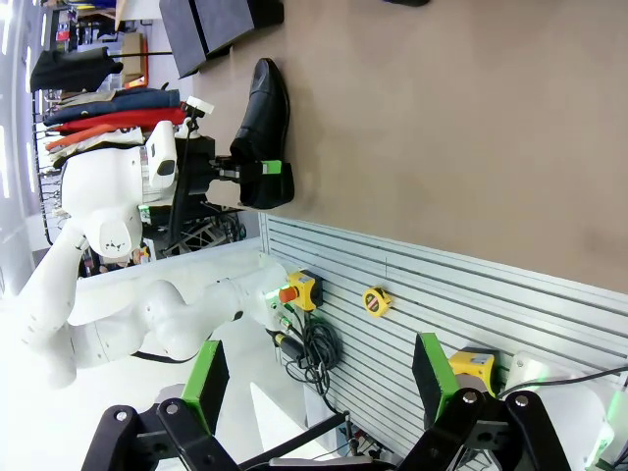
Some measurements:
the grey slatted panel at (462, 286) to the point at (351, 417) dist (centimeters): 58
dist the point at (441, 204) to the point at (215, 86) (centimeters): 69
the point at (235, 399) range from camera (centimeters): 165
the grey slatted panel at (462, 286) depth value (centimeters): 56
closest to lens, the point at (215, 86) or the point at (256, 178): point at (256, 178)
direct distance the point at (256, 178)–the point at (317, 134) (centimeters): 13
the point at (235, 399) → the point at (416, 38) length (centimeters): 173
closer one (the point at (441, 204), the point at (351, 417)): point at (441, 204)
